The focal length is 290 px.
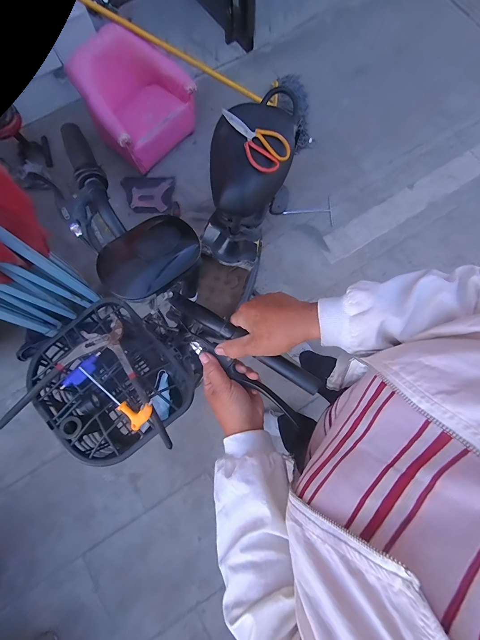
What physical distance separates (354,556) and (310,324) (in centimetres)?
20.0

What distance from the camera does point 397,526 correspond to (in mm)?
181

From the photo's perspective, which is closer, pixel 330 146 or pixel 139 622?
pixel 139 622

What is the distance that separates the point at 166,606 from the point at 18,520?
2.372ft

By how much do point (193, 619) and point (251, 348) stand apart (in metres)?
1.276

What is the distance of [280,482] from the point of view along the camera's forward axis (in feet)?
1.125

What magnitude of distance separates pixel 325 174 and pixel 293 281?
637mm

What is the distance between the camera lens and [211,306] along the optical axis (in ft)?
4.203

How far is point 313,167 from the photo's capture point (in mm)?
1626

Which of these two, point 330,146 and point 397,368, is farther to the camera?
point 330,146

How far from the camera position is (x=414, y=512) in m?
0.182

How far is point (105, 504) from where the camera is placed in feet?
4.179

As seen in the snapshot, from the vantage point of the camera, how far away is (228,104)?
5.800 feet

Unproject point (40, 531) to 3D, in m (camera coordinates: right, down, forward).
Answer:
(-0.848, 0.903, 1.239)

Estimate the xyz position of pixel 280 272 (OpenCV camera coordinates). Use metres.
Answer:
(0.218, -0.254, 1.562)

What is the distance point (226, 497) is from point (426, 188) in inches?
72.32

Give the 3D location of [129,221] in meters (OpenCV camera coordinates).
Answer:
(-0.605, -0.539, 1.596)

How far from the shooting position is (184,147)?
5.536 feet

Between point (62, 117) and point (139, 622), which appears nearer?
point (139, 622)

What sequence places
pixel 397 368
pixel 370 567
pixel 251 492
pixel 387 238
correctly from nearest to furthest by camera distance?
pixel 370 567 < pixel 397 368 < pixel 251 492 < pixel 387 238

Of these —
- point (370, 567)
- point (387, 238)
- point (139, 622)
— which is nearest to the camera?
point (370, 567)

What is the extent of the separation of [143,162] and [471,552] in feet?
5.912

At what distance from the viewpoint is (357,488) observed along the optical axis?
0.719ft
